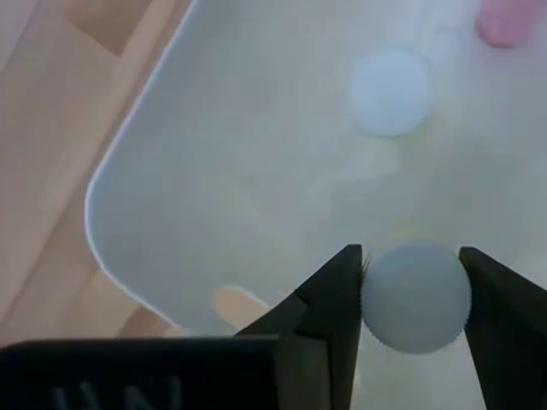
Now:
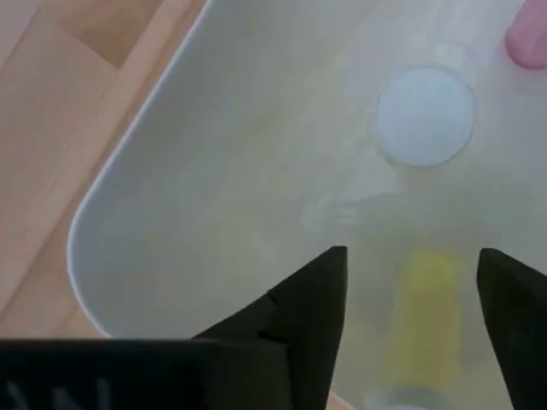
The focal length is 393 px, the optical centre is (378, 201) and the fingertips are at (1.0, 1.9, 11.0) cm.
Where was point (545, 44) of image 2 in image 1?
[507, 25]
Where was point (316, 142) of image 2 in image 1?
[303, 121]
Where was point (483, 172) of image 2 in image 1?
[456, 142]
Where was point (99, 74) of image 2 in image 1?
[100, 63]
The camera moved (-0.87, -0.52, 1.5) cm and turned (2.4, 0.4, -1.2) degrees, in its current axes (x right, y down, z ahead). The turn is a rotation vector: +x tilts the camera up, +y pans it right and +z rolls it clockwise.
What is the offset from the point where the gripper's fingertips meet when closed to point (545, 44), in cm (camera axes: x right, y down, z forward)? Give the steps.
In image 1: (507, 25)
Lens distortion: small
Without the rotation = (507, 25) rotated by (-2.4, -0.4, 1.2) degrees = (505, 47)
Parallax in x = 505 − 545 = -40 px
Pixels from centre = 505 − 378 = 127 px
Depth = (focal length × move right − pixels from centre × move ahead) ÷ parallax = (393 × (-0.87) − 127 × 1.5) ÷ (-40) = (-341.91 − 190.5) ÷ (-40) = -532.41 ÷ (-40) = 13.3 cm
Right of the camera = (x − centre x) × depth ÷ focal length = (545 − 378) × 13.3 ÷ 393 = 5.7 cm
Down from the camera = (y − centre y) × depth ÷ focal length = (44 − 201) × 13.3 ÷ 393 = -5.3 cm
Offset = (right, down, depth) − fingertips = (5.7, -5.3, 13.3) − (1.0, 1.9, 11.0) = (4.7, -7.2, 2.3) cm
Would the fingertips close on that exact spot? no
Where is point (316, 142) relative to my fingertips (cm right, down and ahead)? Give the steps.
In image 1: (303, 121)
Lens distortion: small
Without the rotation = (303, 121) rotated by (-2.4, -0.4, 1.2) degrees = (302, 136)
Parallax in x = 302 − 316 = -14 px
Pixels from centre = 302 − 378 = -76 px
Depth = (focal length × move right − pixels from centre × move ahead) ÷ parallax = (393 × (-0.87) − (-76) × 1.5) ÷ (-14) = (-341.91 − (-114)) ÷ (-14) = -227.91 ÷ (-14) = 16.3 cm
Right of the camera = (x − centre x) × depth ÷ focal length = (316 − 378) × 16.3 ÷ 393 = -2.6 cm
Down from the camera = (y − centre y) × depth ÷ focal length = (142 − 201) × 16.3 ÷ 393 = -2.4 cm
Offset = (right, down, depth) − fingertips = (-2.6, -2.4, 16.3) − (1.0, 1.9, 11.0) = (-3.6, -4.3, 5.3) cm
Would the fingertips close on that exact spot? no
